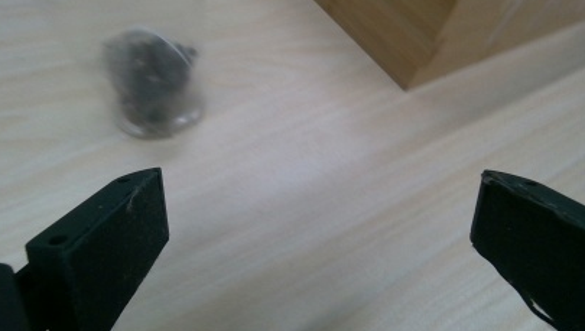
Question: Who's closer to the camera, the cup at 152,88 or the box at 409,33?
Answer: The cup

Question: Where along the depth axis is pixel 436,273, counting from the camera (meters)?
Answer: 0.139 meters

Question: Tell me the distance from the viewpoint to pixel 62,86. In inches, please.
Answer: 6.7 inches

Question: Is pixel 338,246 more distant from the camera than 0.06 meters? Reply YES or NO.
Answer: YES

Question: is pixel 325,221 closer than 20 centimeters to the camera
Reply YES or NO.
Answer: YES

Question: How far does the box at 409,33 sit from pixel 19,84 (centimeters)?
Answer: 22.0 centimeters

